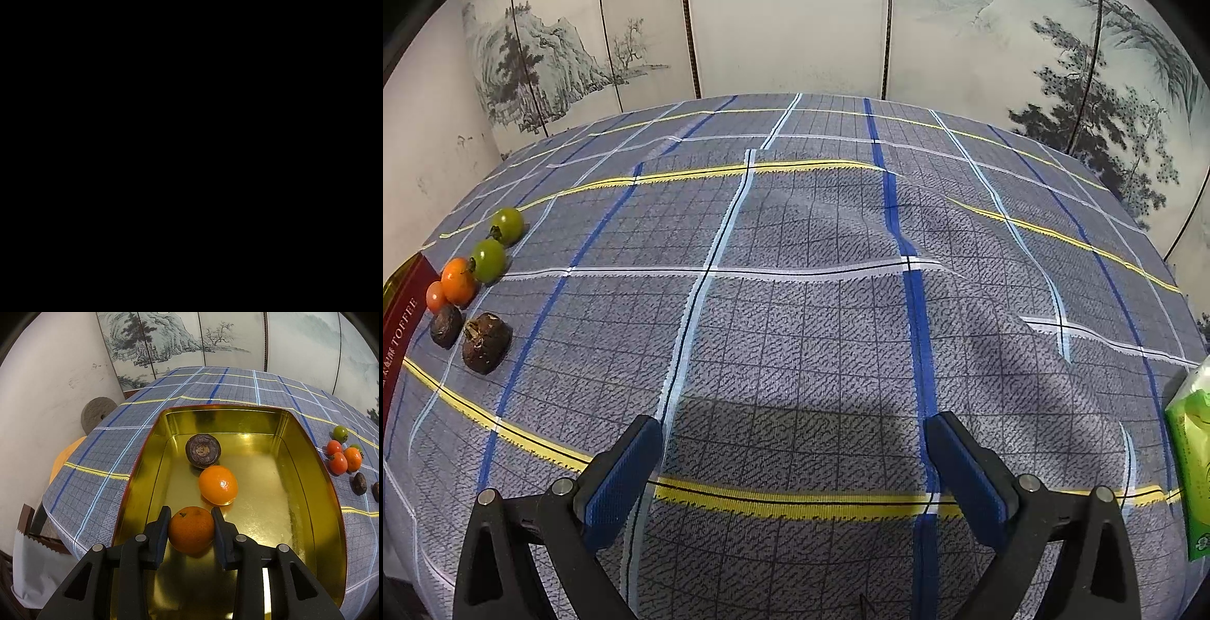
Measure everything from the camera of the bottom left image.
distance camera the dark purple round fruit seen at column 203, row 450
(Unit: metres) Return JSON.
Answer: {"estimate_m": 0.156}
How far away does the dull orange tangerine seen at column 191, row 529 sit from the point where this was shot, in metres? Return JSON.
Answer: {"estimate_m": 0.093}
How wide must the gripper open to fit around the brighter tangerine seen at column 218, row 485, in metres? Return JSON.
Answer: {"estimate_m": 0.036}
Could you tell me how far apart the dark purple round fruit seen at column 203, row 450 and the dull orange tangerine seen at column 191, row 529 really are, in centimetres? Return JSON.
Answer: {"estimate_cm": 9.0}
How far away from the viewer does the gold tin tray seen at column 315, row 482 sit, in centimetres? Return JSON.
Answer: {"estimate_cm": 10.7}
